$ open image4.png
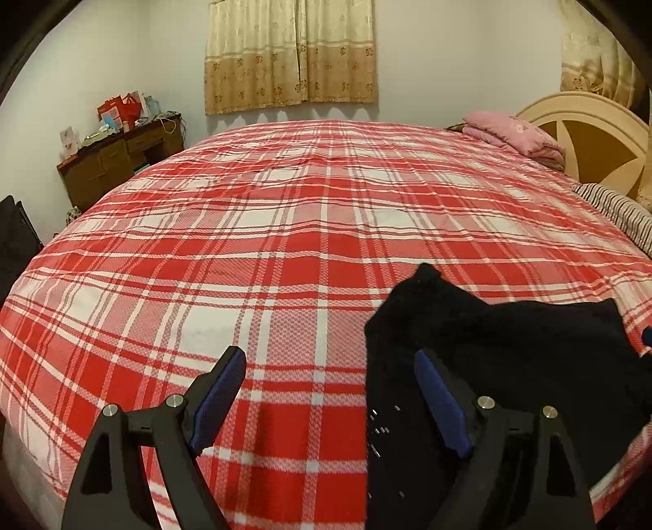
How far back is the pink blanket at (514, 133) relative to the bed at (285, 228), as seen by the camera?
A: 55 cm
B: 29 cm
A
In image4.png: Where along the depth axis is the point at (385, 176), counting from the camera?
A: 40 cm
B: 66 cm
A
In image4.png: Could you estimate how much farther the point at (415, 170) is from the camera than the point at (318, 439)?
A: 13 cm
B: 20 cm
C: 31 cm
C
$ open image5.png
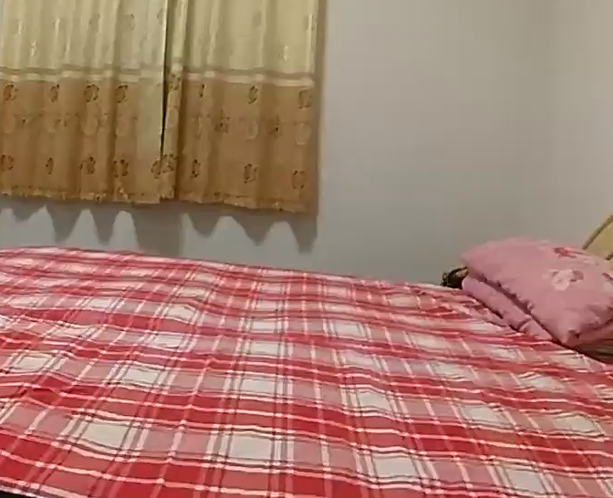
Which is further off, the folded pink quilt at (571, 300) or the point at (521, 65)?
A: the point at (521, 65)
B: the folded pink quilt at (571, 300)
A
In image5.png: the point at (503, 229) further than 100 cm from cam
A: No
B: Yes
B
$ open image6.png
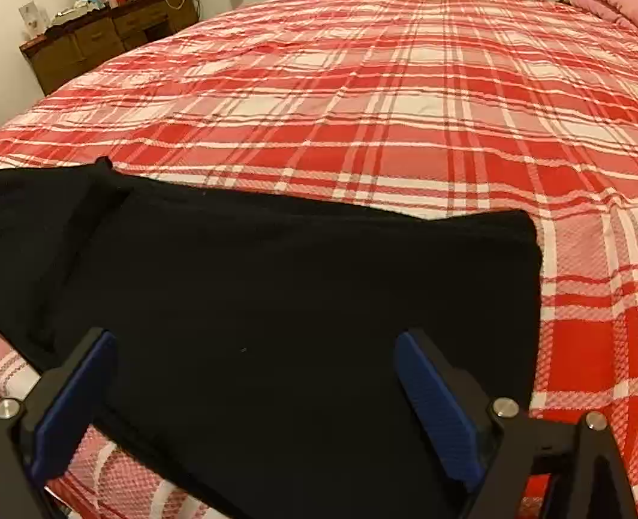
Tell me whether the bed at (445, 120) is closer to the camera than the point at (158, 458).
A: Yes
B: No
B
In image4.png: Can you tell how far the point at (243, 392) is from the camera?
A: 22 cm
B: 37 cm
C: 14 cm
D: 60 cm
C
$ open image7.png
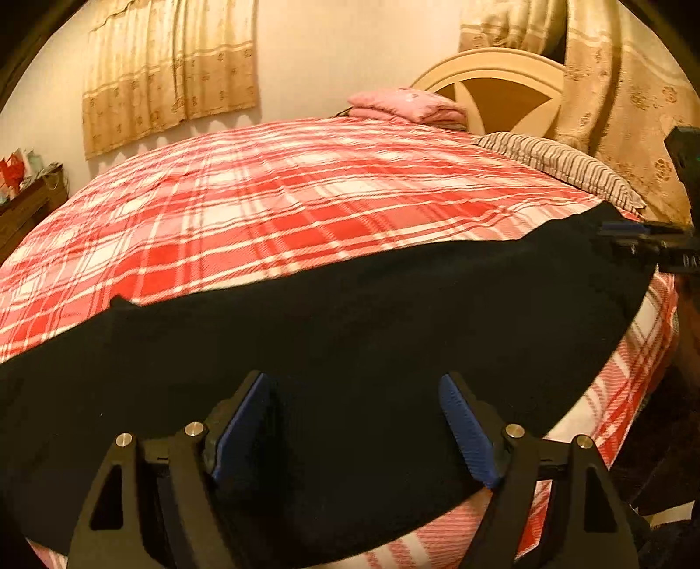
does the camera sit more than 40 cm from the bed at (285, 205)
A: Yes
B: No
B
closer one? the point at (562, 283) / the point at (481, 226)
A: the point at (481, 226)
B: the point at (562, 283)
B
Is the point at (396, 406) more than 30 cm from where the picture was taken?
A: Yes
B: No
B
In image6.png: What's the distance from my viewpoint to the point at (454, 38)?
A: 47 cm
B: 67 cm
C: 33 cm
A
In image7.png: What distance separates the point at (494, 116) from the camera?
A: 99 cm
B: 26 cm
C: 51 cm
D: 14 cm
A
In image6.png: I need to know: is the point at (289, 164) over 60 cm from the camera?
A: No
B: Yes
A
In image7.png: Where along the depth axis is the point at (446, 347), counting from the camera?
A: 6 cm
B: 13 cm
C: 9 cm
B
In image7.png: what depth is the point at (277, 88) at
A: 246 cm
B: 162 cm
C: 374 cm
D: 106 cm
B
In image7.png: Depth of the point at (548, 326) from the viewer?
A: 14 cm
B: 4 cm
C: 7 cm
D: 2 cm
A
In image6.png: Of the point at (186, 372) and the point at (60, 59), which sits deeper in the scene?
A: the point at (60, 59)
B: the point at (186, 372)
A
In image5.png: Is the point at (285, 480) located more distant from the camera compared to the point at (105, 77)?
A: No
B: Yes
A
